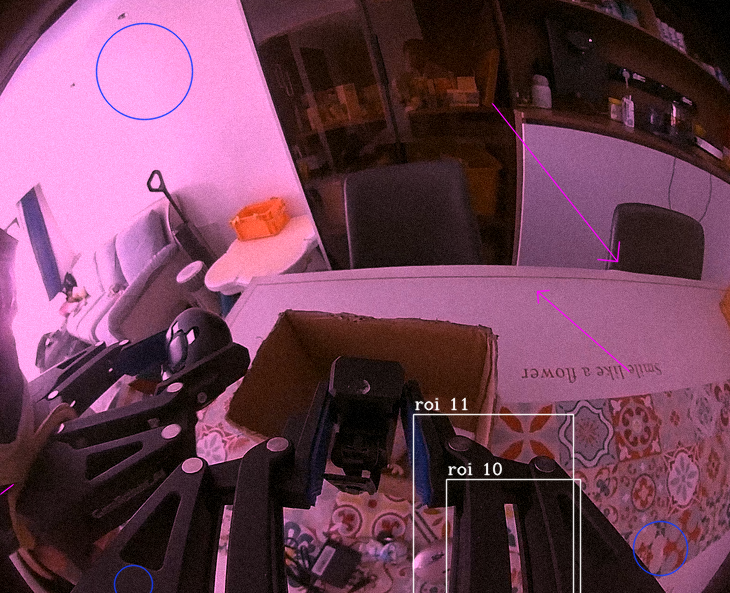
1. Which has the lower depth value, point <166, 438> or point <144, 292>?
Point <166, 438>
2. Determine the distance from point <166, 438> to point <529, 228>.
Around 108.3 cm
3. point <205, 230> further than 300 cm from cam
No
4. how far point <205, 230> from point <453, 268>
Around 189.5 cm
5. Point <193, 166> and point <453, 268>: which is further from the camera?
Point <193, 166>
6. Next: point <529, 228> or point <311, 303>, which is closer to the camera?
Point <311, 303>
